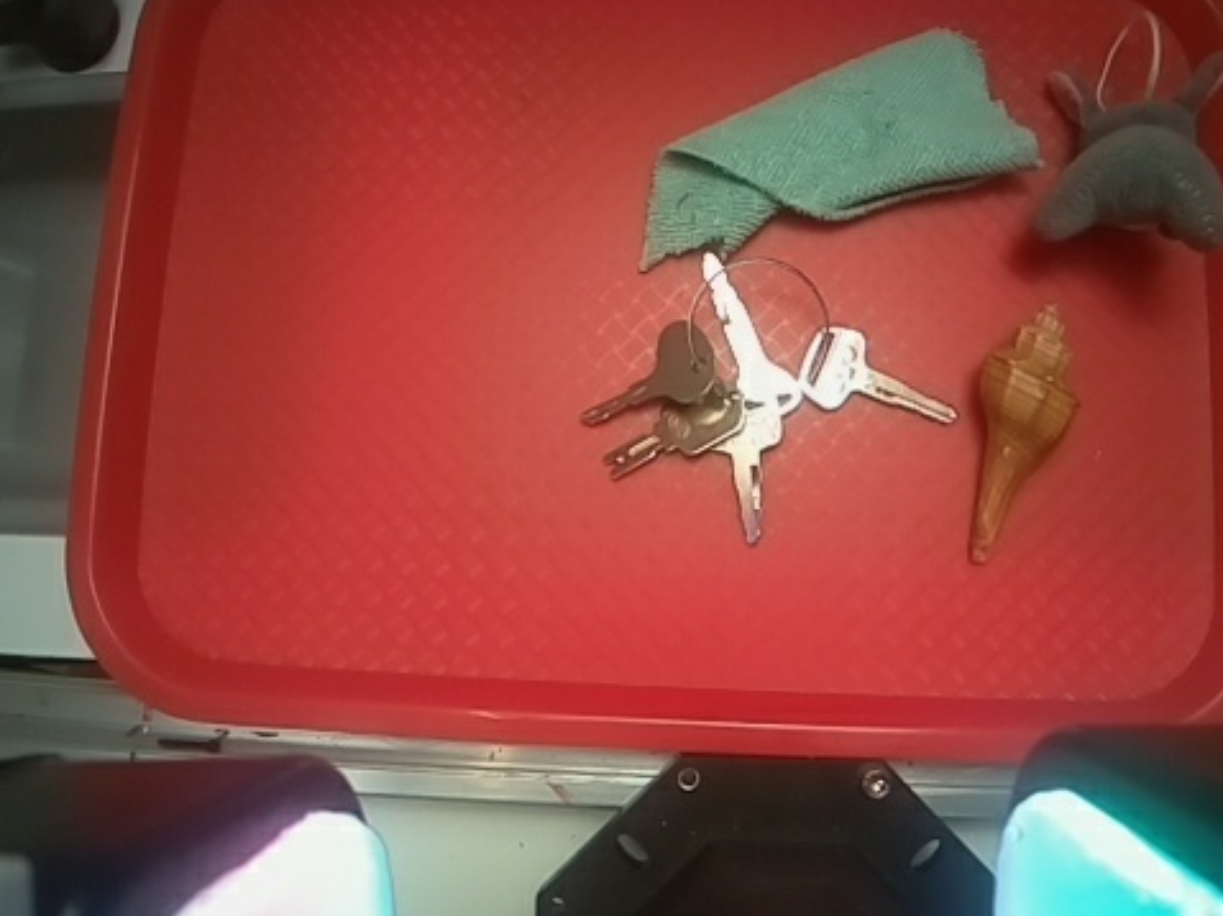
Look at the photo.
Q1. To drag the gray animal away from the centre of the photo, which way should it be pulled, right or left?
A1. right

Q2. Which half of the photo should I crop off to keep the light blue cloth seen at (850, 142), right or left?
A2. left

